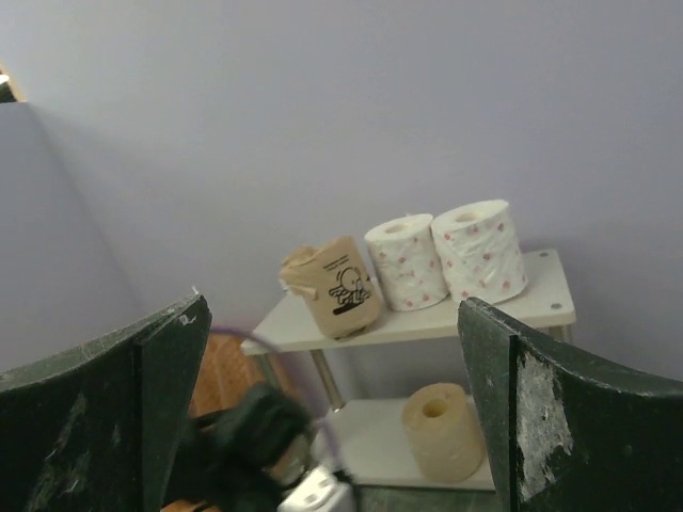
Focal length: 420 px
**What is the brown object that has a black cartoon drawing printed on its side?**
It is a brown paper bag with a folded top.

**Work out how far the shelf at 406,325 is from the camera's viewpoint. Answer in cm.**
58.5

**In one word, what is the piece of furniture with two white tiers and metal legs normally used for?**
Storage

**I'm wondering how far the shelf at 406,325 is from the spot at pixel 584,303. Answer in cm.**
35.8

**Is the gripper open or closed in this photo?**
It is open.

